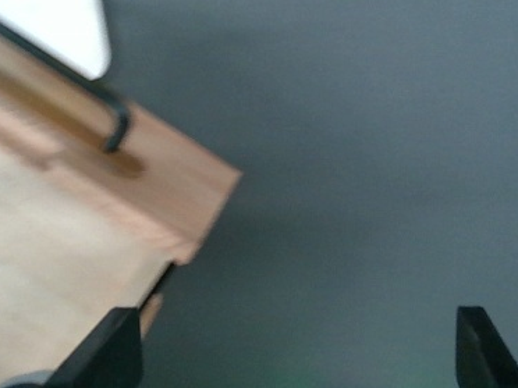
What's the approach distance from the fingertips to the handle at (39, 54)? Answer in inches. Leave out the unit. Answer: 6.8
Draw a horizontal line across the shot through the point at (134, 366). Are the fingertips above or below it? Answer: above
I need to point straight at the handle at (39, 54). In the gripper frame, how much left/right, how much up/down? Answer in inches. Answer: left by 6.4 and up by 3.1
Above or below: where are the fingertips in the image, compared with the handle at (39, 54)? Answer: below
